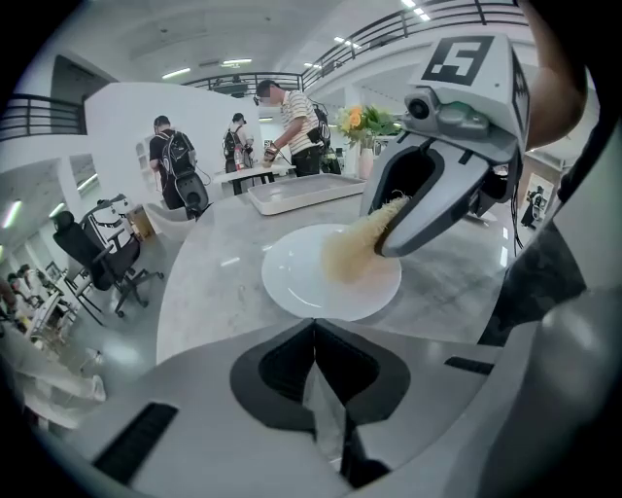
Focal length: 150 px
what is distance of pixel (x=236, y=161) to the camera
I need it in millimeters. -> 1027 mm
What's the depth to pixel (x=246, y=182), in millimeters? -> 2195 mm
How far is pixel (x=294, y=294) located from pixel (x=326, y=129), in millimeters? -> 1545 mm
